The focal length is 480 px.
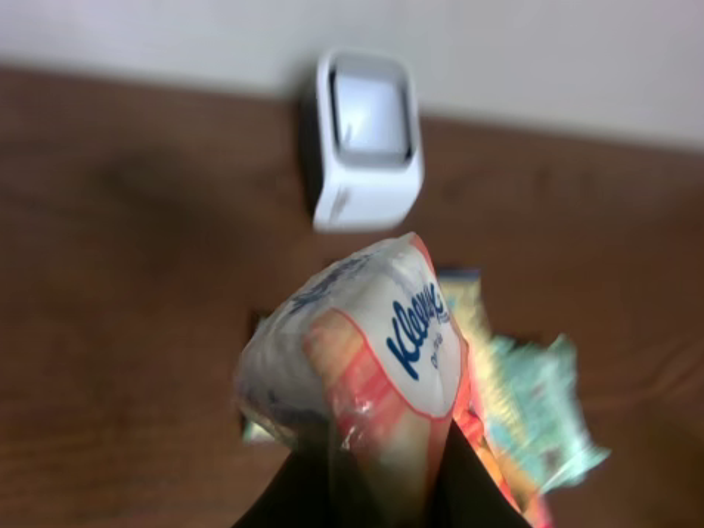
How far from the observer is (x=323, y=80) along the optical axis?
14.30 inches

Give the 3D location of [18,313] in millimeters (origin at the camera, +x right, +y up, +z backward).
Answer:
(-200, -30, -294)

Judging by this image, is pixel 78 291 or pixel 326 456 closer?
pixel 326 456

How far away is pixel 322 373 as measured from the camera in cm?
7.3

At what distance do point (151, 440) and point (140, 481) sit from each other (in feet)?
0.075

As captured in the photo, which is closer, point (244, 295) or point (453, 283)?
point (244, 295)

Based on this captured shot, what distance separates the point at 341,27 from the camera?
1.355 feet

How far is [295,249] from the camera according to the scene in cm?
38.3

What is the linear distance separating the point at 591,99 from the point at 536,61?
0.439ft

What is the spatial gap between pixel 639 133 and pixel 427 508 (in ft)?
2.527

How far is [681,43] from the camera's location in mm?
521

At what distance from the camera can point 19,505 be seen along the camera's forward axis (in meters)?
0.257

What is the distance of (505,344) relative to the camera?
0.411 m

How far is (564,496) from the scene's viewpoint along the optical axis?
0.379 meters

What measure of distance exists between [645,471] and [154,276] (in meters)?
0.450

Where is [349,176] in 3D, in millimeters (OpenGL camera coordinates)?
(-2, 66, -362)

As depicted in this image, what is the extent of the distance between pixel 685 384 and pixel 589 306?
13.8 centimetres

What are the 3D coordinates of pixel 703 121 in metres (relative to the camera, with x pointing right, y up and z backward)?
(0.532, 0.216, -0.696)

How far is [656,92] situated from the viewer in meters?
0.598

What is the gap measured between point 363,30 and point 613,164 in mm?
397

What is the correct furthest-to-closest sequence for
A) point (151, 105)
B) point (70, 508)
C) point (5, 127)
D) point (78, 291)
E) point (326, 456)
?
point (151, 105) → point (5, 127) → point (78, 291) → point (70, 508) → point (326, 456)

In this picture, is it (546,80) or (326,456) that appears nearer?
(326,456)

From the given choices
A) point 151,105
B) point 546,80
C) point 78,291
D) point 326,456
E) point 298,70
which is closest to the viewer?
point 326,456
